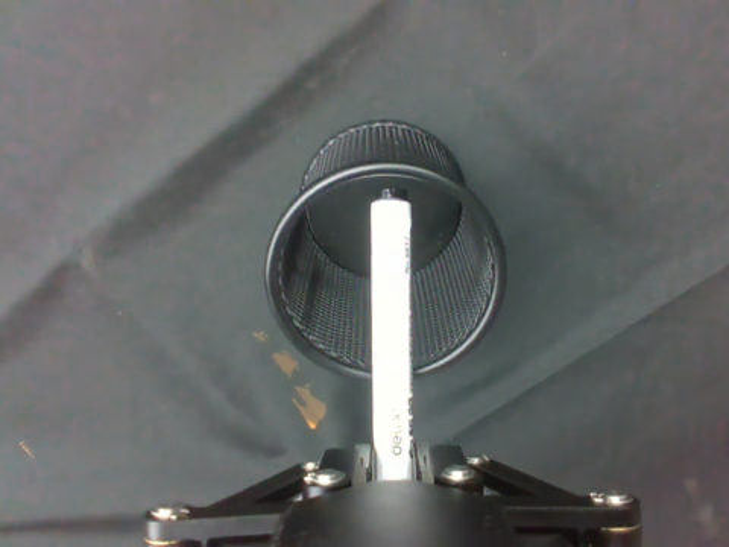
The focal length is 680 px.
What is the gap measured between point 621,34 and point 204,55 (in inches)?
7.47

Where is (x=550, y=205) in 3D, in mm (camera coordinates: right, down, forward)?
(93, -34, 338)

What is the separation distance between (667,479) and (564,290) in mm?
142

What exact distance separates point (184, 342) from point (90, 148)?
10.8 centimetres

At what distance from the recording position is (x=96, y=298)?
0.361m

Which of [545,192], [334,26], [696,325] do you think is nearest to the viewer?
[334,26]

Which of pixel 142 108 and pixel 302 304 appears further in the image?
pixel 142 108

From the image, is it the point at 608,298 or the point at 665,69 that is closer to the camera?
the point at 665,69

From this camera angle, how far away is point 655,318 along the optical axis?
0.361 meters

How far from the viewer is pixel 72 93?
322 mm

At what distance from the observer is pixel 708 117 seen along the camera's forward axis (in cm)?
32.0

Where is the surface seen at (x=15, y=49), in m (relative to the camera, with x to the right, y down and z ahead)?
(-0.155, -0.100, 0.316)

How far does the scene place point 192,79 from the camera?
12.54 inches

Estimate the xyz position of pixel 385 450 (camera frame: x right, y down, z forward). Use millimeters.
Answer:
(5, 41, 158)

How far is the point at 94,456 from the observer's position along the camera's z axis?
397mm

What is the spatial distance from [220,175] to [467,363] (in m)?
0.163

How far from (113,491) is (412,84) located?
284 millimetres

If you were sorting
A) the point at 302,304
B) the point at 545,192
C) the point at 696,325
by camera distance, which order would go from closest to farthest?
the point at 302,304 → the point at 545,192 → the point at 696,325

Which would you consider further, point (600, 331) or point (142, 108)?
point (600, 331)

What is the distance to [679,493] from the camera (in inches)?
15.90

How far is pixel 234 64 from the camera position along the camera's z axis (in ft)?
1.036

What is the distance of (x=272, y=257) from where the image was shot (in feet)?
0.825

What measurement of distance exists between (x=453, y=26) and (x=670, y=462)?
277 mm
